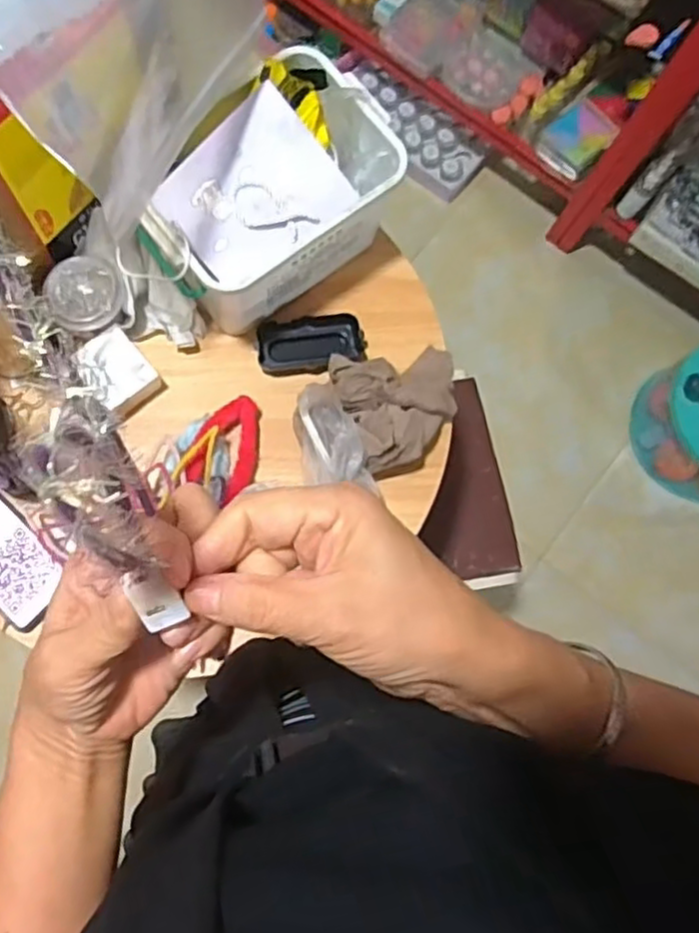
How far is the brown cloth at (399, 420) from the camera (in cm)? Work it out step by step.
Edges: (383, 358), (383, 478)
Actual span: about 11.9 cm
Span in the image = 478 - 358 = 120 px
Focal length: about 680 px
Distance = focal length * actual span / span in the image = 680 * 11.9 / 120 = 67.4 cm
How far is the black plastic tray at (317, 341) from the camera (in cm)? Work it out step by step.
Edges: (257, 350), (366, 341)
Actual span: about 11.6 cm
Span in the image = sqrt((366 - 257)^2 + (350 - 341)^2) = 109 px
Distance = focal length * actual span / span in the image = 680 * 11.6 / 109 = 72.4 cm
